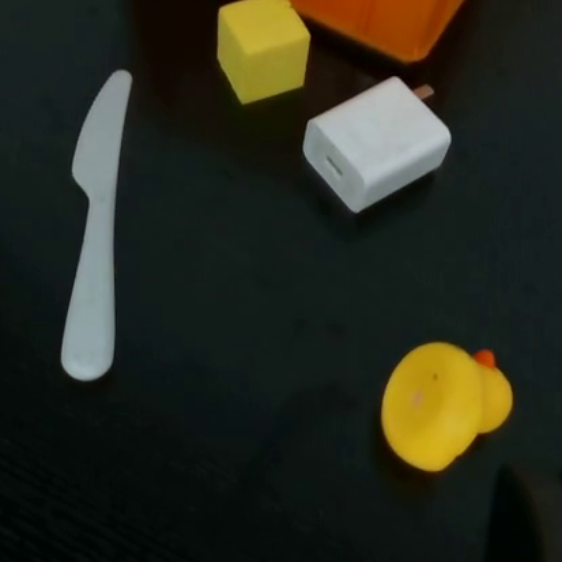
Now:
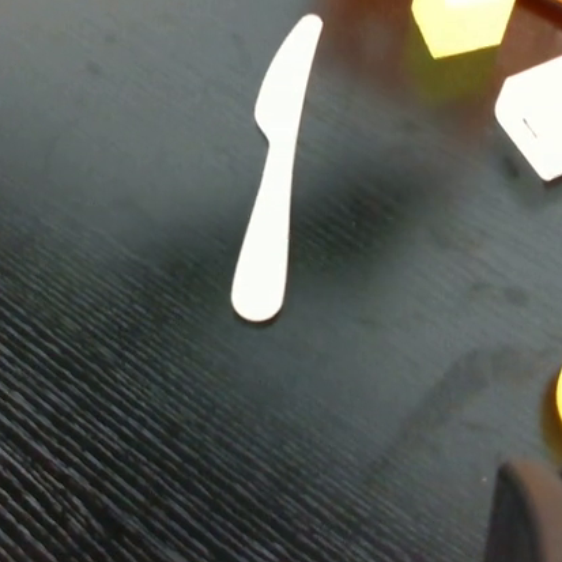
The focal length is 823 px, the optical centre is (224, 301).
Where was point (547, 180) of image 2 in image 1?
[357, 213]
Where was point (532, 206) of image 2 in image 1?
[345, 241]
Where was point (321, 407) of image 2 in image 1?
[160, 462]
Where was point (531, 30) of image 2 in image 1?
[330, 71]
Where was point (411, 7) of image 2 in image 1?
[217, 56]
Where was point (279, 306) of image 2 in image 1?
[111, 365]
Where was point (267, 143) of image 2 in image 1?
[87, 201]
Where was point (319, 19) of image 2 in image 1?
[128, 74]
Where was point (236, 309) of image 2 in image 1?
[67, 373]
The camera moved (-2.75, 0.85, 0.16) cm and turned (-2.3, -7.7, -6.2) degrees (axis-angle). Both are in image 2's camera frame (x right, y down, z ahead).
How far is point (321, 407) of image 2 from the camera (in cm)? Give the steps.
In image 1: (160, 462)
Lens distortion: small
With the camera's turn undone = (160, 462) rotated by (2.3, 7.7, 6.2) degrees = (256, 426)
Shift in x = 256 − 321 = -65 px
Pixels from centre = 256 − 224 = 32 px
Depth = (focal length × move right − pixels from centre × move ahead) / shift = (823 × (-2.75) − 32 × 0.16) / (-65) = (-2263.25 − 5.12) / (-65) = -2268.37 / (-65) = 34.9 cm
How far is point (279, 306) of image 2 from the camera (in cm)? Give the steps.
In image 1: (111, 365)
Lens distortion: small
With the camera's turn undone = (111, 365) rotated by (2.3, 7.7, 6.2) degrees = (218, 325)
Shift in x = 218 − 279 = -61 px
Pixels from centre = 218 − 224 = -6 px
Depth = (focal length × move right − pixels from centre × move ahead) / shift = (823 × (-2.75) − (-6) × 0.16) / (-61) = (-2263.25 − (-0.96)) / (-61) = -2262.29 / (-61) = 37.1 cm
